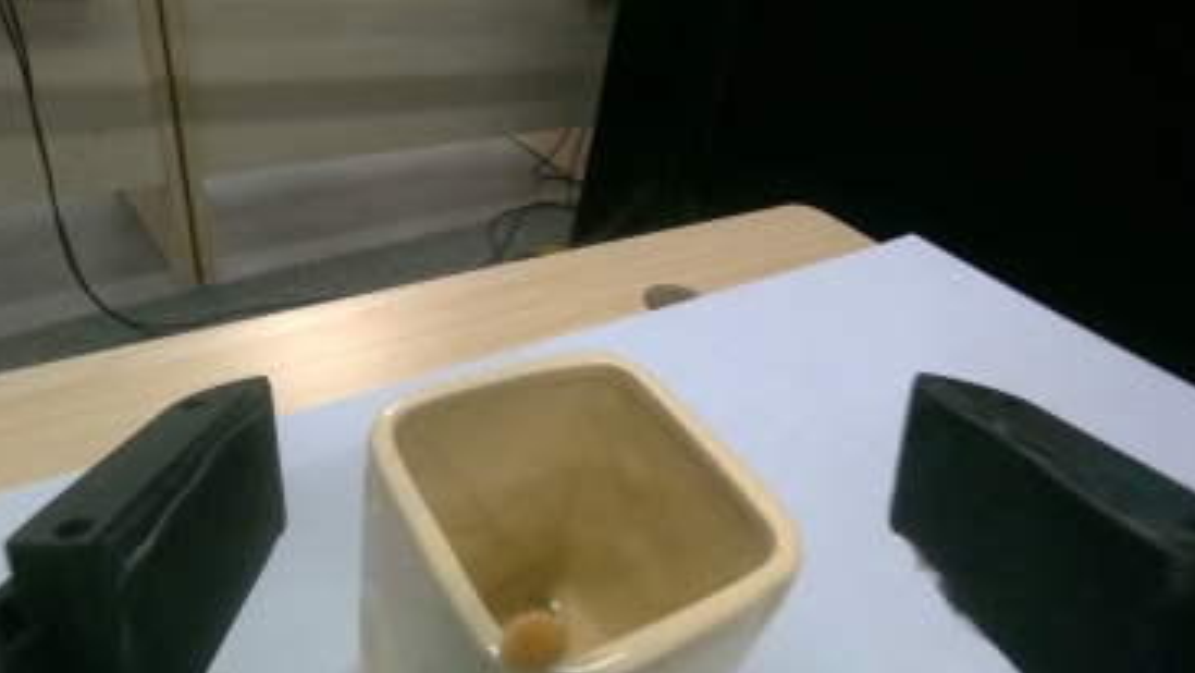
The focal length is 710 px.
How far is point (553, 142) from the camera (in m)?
1.941
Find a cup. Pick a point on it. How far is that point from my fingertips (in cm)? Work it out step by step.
Where the fingertips would meet: at (582, 403), depth ≈ 11.2 cm
Cup: at (569, 514), depth ≈ 22.8 cm
Ahead = object depth - fingertip depth = 22.8 - 11.2 = 11.6 cm
Right of the fingertips ≈ 0.7 cm
Down from the fingertips ≈ 4.3 cm
Distance = √(ahead² + right² + down²) = √(11.6² + 0.7² + 4.3²) = 12.4 cm
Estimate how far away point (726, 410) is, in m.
0.365
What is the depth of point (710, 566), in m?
0.184
